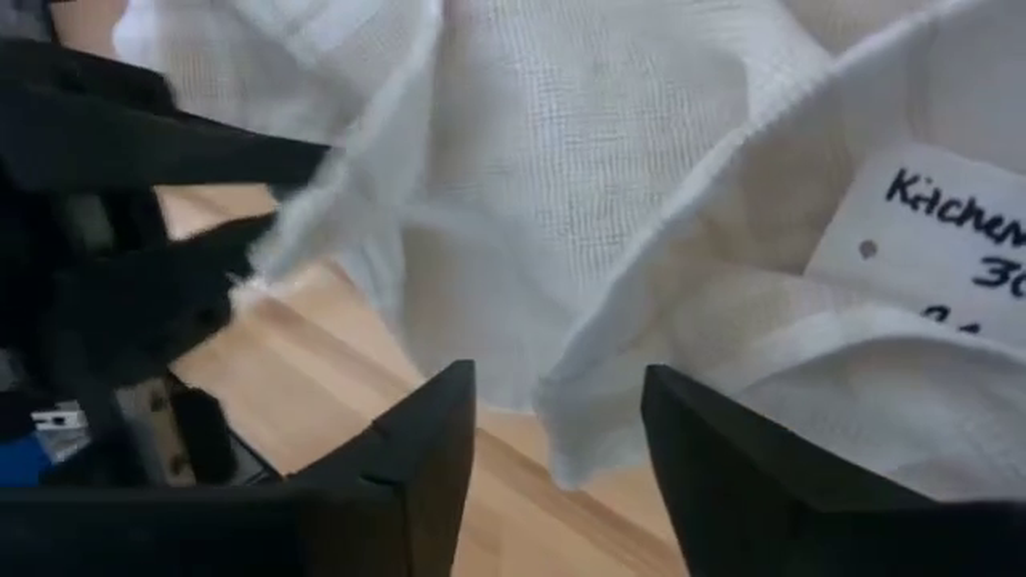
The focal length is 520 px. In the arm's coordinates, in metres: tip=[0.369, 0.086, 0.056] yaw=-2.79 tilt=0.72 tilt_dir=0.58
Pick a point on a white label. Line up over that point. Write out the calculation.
White label: pixel (946, 225)
Going straight down, the gripper lands at: (661, 300)
Error right in the picture ≈ 0.052 m
Error up in the picture ≈ 0.031 m
Picture right, in the arm's axes = (cos(yaw), sin(yaw)) = (cos(-2.79), sin(-2.79)) = (-0.939, -0.344)
Picture up, in the arm's axes = (-sin(yaw), cos(yaw)) = (0.344, -0.939)
Move = error right · picture right + error up · picture up = 0.052 · (-0.939, -0.344) + 0.031 · (0.344, -0.939) = (-0.038, -0.047) m
New position = tip + move = (0.369, 0.086) + (-0.038, -0.047) = (0.331, 0.039) m
Length of the move = √((-0.038)² + (-0.047)²) = 0.060 m
Lined up before moving (within 0.02 m)? 0.060 ≥ 0.02, so no
